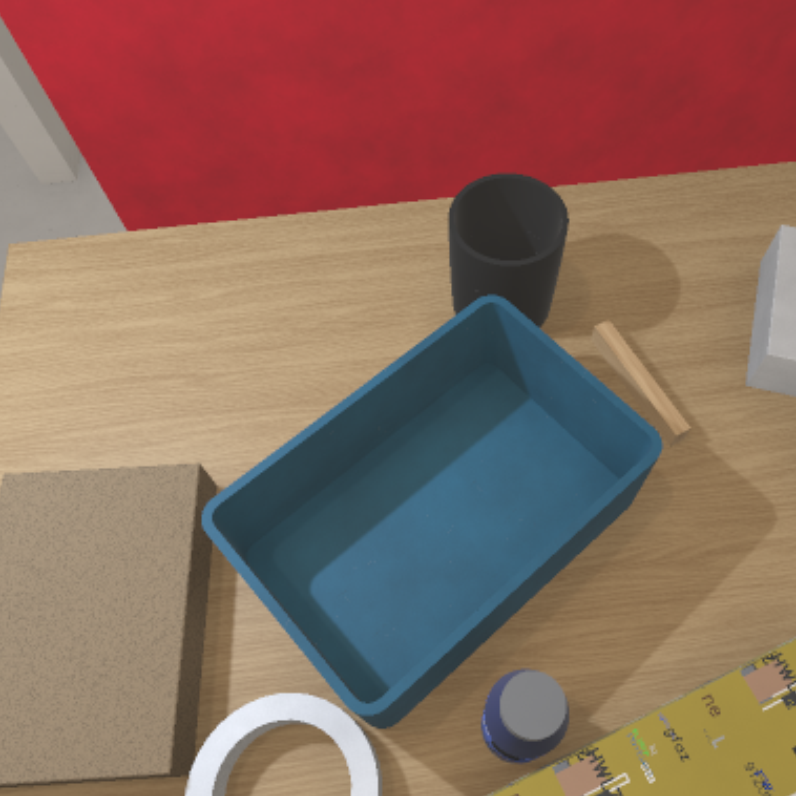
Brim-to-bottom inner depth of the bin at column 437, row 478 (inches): 2.8 inches
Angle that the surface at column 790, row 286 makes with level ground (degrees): 0°
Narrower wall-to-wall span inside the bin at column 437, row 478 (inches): 5.6 inches
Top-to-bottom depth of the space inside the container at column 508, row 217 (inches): 3.3 inches
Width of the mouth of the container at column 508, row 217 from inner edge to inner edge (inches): 2.8 inches
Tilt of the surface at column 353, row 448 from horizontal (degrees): 89°
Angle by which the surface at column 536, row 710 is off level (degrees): 0°
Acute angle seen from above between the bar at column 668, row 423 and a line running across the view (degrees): 64°
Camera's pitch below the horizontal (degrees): 60°
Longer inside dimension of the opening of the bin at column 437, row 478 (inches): 8.7 inches
